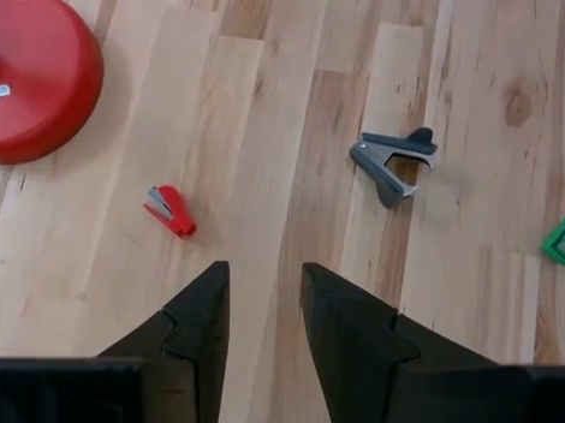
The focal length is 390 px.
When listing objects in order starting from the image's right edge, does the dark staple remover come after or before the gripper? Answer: before
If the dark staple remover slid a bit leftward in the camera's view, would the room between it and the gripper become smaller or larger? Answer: smaller
